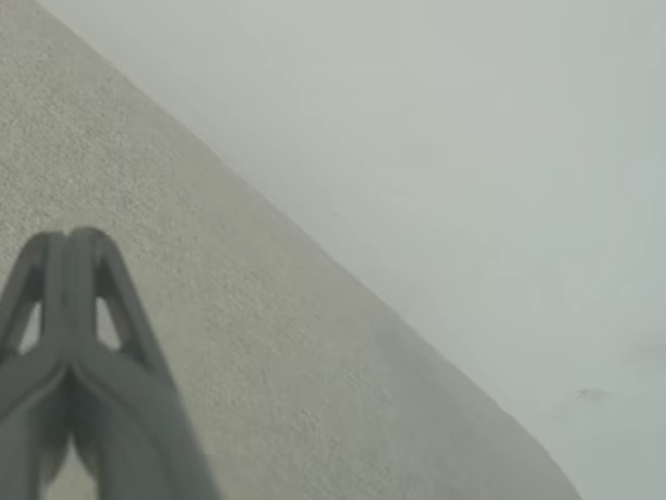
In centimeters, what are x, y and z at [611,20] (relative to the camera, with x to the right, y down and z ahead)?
(22.0, -18.9, 68.8)

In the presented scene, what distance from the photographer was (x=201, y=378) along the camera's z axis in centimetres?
31.6

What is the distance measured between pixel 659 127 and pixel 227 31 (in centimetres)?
40.1

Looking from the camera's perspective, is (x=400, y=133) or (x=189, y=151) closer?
(x=189, y=151)

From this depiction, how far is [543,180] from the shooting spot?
79.4cm

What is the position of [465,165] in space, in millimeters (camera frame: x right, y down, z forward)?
(118, -81, 765)

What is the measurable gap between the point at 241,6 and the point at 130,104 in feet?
0.75

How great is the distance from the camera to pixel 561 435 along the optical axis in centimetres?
109.1

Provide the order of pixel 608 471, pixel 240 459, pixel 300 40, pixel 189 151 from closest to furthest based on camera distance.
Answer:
pixel 240 459 → pixel 189 151 → pixel 300 40 → pixel 608 471

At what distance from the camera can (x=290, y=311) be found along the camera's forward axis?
0.43m

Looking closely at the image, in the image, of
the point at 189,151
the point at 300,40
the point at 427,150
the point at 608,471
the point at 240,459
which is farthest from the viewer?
the point at 608,471

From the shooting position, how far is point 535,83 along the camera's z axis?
28.21 inches

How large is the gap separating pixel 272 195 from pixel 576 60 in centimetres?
28.3

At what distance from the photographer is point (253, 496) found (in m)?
0.31

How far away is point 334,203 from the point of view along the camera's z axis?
77.1 centimetres

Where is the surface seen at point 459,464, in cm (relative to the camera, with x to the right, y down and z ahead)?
(7.3, 13.1, 51.4)

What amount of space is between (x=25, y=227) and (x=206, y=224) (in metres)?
0.14

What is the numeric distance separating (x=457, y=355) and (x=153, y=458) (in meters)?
0.90

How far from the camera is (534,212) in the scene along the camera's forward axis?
81.9 cm

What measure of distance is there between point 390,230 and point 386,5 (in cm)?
24.7

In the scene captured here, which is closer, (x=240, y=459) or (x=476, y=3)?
(x=240, y=459)

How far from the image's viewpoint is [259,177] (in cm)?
73.5
